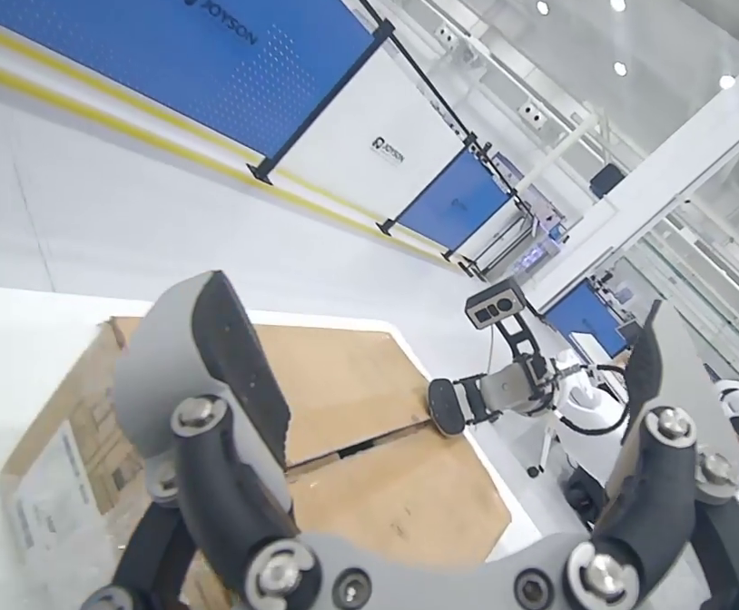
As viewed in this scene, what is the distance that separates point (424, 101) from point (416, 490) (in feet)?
9.624

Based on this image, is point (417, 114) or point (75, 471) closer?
point (75, 471)

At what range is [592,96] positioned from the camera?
24.577 ft

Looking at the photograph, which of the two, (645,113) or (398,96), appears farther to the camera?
(645,113)

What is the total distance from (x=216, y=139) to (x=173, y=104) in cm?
40.4

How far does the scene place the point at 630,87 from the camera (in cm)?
715.2

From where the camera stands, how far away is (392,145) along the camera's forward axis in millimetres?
3047

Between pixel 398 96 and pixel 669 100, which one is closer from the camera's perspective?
pixel 398 96

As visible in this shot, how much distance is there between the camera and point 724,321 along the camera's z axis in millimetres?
7428

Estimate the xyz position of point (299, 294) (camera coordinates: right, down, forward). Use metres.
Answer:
(-0.335, -0.052, 2.191)

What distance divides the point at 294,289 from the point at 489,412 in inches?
71.08

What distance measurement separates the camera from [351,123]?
271.5 centimetres

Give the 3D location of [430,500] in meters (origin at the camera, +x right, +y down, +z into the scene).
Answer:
(0.050, 0.162, 0.358)

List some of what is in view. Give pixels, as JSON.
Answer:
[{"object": "box", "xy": [371, 450]}]

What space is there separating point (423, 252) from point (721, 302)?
6.928 metres

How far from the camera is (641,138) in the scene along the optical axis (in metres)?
7.089

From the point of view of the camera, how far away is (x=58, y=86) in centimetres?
180.2

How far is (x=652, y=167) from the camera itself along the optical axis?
5938 mm
